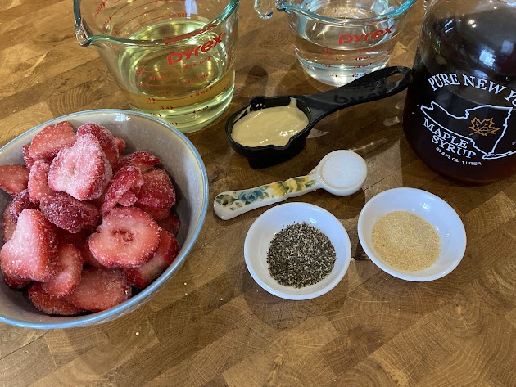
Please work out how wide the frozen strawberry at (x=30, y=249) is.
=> 29mm
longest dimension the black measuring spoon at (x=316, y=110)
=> 129mm
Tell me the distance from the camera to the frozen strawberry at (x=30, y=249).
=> 408mm
